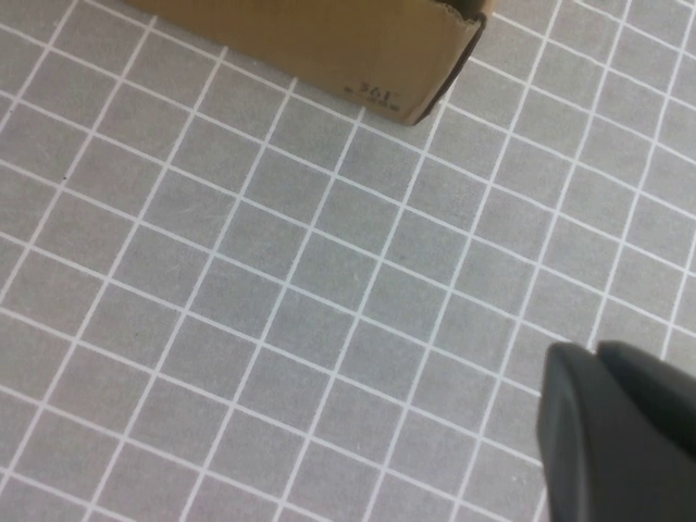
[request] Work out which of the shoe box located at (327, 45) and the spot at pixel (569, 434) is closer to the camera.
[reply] the spot at pixel (569, 434)
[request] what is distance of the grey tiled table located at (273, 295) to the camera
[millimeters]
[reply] about 397 mm
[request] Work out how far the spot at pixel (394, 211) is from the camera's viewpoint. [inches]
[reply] about 16.6 in
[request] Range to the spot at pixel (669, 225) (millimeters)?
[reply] about 449 mm
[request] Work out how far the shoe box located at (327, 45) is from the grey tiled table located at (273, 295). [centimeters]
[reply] about 14.9 cm
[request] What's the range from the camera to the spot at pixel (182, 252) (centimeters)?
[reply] about 39.4 cm
